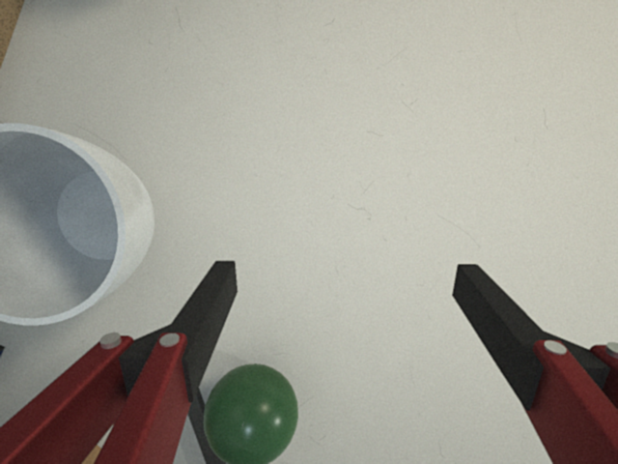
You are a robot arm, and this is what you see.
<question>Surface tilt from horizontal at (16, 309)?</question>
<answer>89°</answer>
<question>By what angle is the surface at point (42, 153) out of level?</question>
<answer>77°</answer>
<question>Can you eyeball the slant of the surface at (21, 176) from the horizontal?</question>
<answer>74°</answer>
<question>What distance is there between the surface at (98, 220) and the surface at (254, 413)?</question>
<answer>5.9 in</answer>
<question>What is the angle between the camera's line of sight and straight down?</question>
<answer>7°</answer>
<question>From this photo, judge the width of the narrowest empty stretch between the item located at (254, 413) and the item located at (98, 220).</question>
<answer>3.2 in</answer>
